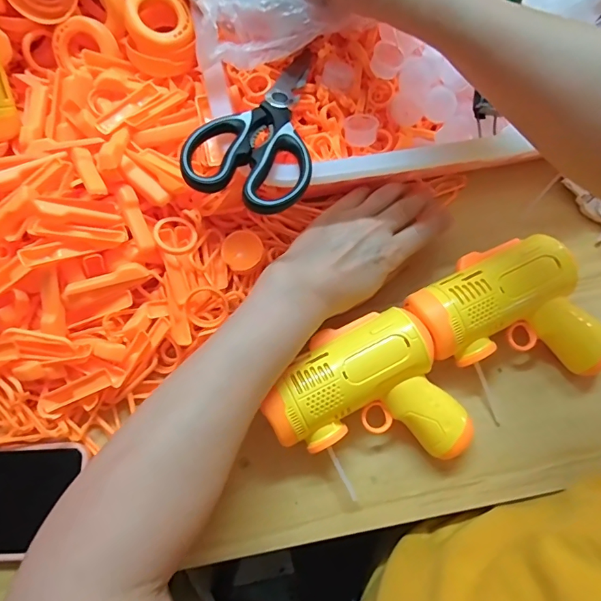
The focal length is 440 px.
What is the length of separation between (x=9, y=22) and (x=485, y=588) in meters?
0.530

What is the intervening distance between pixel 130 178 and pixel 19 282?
0.115 m

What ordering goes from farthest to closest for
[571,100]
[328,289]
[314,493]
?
[314,493]
[328,289]
[571,100]

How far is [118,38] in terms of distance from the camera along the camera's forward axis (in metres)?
0.384

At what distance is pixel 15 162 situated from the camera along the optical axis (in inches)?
13.66

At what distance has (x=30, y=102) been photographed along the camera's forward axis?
371 mm

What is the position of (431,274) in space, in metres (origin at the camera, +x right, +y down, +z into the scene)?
(0.117, -0.023, 0.394)

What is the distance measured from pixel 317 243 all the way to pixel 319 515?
21.1 centimetres

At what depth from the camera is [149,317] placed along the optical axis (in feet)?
1.168

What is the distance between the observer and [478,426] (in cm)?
36.5

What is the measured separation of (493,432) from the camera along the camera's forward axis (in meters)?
0.362

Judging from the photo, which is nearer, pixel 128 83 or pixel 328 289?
pixel 328 289

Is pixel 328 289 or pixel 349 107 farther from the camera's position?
pixel 349 107

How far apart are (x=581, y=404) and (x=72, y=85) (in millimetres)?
497

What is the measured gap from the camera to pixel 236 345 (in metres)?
0.278

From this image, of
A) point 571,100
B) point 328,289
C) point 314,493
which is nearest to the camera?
point 571,100

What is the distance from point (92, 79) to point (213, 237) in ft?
0.527

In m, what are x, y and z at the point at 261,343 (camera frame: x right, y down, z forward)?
(-0.025, 0.028, 0.287)

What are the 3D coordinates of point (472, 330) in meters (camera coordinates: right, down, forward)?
(0.131, 0.023, 0.337)

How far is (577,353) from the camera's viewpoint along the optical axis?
0.361 m

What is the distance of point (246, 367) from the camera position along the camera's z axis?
0.909 feet

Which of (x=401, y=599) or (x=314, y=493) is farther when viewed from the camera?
(x=314, y=493)

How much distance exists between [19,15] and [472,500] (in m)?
0.541
